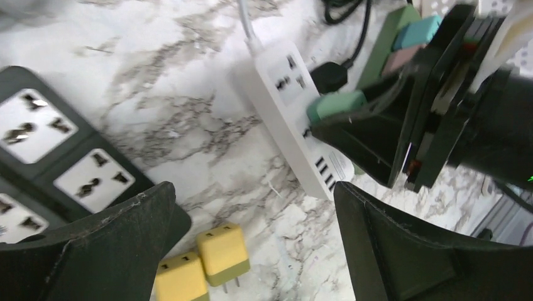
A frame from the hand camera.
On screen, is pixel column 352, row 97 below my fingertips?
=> no
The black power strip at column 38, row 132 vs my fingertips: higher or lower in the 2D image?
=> higher
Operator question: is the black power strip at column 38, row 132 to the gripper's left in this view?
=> yes
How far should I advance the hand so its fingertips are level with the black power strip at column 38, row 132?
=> around 3.6 cm
